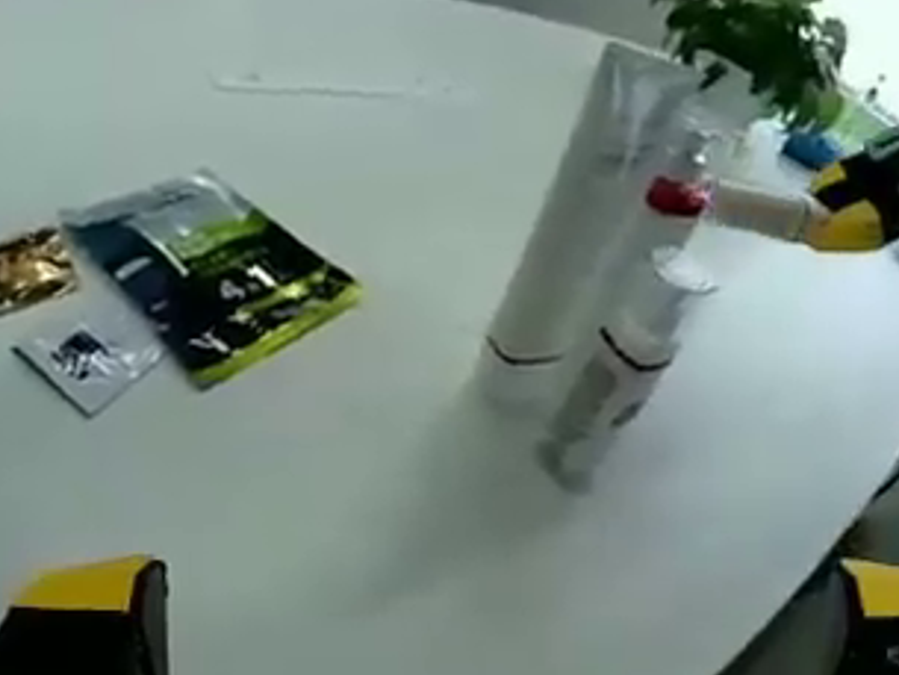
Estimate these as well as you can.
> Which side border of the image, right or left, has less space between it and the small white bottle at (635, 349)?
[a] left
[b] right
[b]
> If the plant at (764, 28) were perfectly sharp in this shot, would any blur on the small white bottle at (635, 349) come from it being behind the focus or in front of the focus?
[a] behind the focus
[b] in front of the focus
[b]
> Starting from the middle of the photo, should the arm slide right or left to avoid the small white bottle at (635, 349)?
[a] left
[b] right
[a]
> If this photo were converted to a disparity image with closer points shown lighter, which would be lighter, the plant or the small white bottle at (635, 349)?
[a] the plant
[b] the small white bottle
[b]
